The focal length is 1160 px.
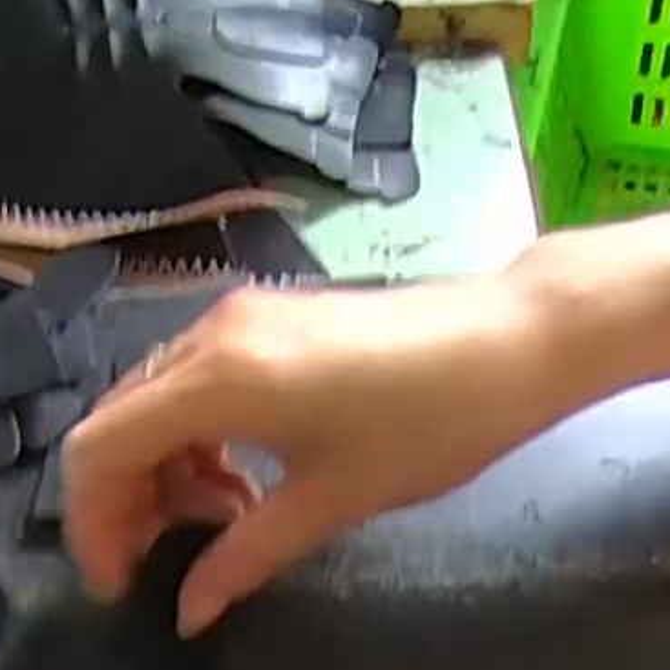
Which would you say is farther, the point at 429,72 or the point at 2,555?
the point at 429,72

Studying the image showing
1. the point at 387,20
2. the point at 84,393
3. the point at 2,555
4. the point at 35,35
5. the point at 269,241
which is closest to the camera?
the point at 2,555

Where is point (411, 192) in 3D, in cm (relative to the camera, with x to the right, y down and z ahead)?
(3.1, -5.9, 49.4)

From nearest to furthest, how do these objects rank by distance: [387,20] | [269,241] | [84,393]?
[84,393], [269,241], [387,20]

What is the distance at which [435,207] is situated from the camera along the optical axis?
1.598ft

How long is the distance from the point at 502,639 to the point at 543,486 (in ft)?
0.171

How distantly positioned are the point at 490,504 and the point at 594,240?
85 millimetres

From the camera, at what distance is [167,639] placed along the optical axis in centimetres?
31.1

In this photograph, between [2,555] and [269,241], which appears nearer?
[2,555]

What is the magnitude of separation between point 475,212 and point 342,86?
0.090m

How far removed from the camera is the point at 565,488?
357mm

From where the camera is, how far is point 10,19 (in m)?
0.497

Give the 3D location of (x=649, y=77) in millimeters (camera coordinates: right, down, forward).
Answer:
(178, -146, 695)

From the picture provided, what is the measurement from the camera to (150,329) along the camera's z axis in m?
0.411

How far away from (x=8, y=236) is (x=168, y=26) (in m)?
0.122

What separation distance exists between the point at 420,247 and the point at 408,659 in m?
0.195

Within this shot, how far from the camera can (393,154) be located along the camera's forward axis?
0.503 m

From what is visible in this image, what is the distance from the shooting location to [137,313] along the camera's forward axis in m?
0.417

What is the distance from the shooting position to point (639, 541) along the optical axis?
1.149 feet

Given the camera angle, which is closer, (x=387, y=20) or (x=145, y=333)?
(x=145, y=333)

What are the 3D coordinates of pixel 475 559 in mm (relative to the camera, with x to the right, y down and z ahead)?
(41, 66, 341)

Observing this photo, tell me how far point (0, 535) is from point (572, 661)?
171 millimetres

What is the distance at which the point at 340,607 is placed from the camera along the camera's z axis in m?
0.328
